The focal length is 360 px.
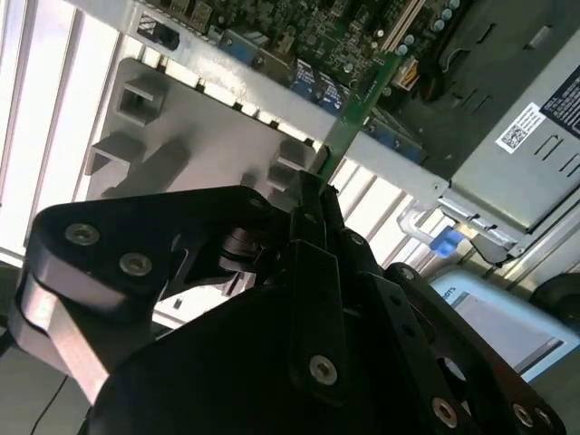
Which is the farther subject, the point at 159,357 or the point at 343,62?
the point at 343,62

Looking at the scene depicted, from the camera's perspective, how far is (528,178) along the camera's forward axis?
20.4 centimetres

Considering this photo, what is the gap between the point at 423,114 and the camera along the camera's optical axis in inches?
10.91

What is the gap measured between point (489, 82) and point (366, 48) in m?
0.123

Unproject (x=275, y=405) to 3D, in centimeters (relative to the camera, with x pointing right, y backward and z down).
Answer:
(-0.2, -6.2, 3.3)

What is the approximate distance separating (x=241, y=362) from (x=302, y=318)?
0.015 metres

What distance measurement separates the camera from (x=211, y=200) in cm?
10.6

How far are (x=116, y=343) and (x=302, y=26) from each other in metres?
0.300

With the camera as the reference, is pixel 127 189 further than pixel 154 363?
Yes

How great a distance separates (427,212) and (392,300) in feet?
0.556

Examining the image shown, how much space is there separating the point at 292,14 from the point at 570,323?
47.5 cm

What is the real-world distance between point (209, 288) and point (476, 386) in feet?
1.338

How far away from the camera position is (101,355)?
6.5cm

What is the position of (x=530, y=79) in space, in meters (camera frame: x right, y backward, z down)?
(0.126, -0.184, -0.070)

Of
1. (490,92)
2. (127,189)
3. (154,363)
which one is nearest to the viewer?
(154,363)

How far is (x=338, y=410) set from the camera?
2.58 inches

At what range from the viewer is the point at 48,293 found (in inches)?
2.78

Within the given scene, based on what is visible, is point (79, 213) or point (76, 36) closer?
point (79, 213)

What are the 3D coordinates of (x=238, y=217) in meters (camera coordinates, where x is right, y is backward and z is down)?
(-0.015, -0.107, 0.001)

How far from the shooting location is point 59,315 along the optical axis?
7.1 cm

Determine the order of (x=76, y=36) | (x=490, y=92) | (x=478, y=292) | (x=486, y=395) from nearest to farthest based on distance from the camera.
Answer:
(x=486, y=395), (x=490, y=92), (x=76, y=36), (x=478, y=292)

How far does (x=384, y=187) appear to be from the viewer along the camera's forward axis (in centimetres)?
38.9

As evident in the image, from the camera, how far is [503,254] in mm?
230
